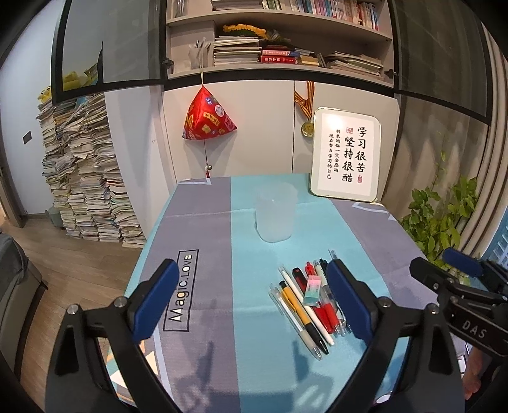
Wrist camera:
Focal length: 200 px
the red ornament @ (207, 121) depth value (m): 0.57
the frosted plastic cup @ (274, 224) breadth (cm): 7
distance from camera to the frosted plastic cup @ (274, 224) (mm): 341
